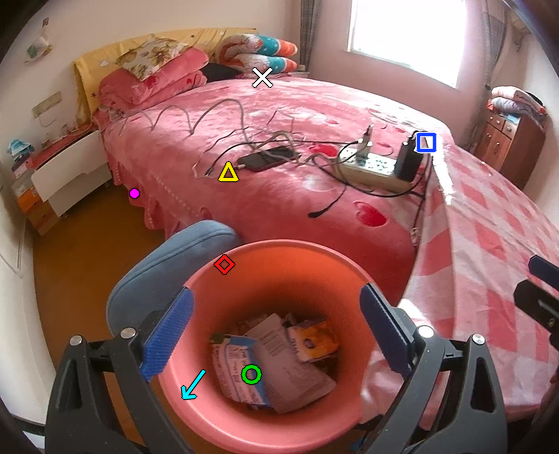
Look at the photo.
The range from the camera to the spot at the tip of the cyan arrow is 11.4 cm.
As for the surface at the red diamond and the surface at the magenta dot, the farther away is the surface at the magenta dot.
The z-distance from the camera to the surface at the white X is 153.3 cm.
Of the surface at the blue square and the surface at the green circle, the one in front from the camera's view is the surface at the green circle.
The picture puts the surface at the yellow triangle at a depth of 39.8 cm.
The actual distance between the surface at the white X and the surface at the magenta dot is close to 151.2 cm.
